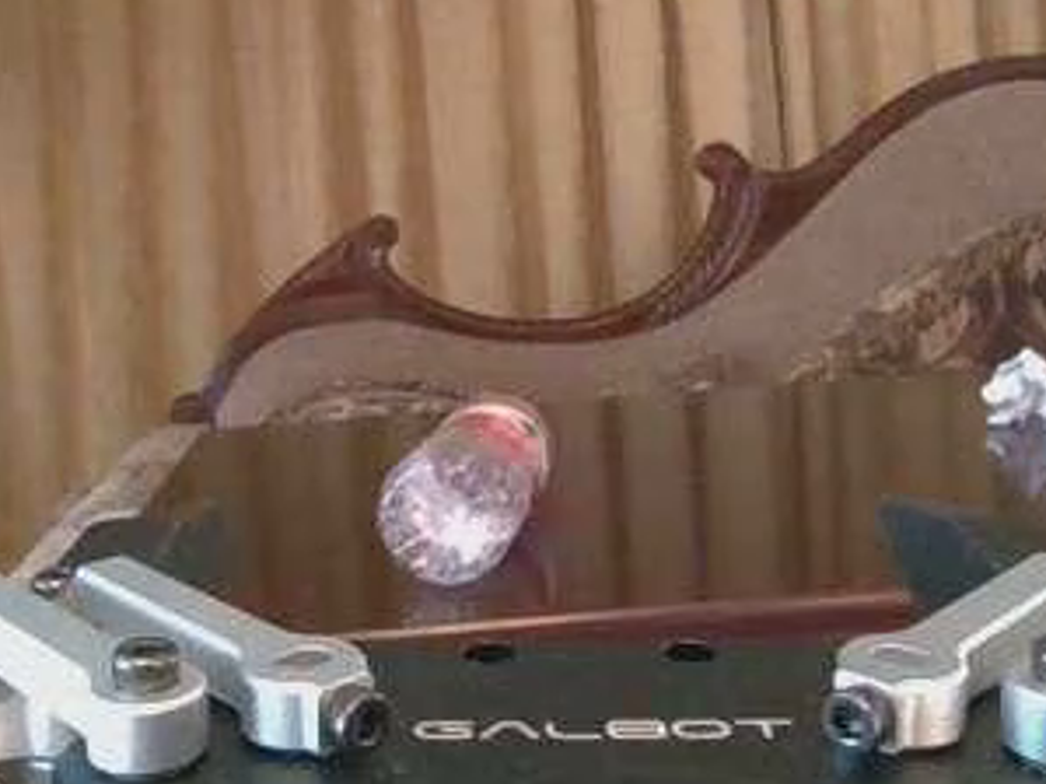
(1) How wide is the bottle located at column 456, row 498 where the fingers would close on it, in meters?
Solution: Approximately 0.063 m
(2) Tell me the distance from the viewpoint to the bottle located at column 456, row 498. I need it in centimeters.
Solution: Approximately 64.1 cm
